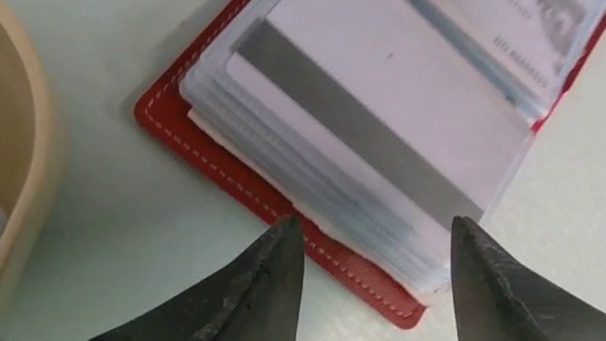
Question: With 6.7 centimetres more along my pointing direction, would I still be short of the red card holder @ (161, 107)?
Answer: No

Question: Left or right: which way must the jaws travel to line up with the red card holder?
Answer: left

